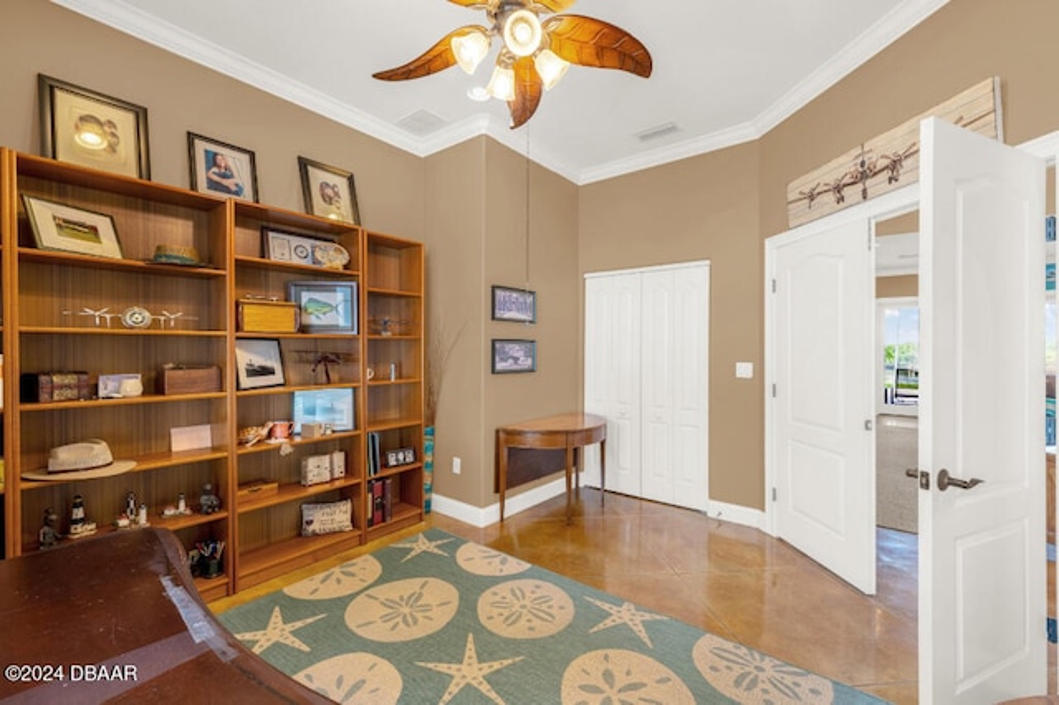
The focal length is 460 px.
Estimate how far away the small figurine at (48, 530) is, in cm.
202.7
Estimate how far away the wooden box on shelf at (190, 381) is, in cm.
237.3
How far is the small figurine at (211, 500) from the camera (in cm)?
246.7
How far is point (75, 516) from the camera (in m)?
2.113
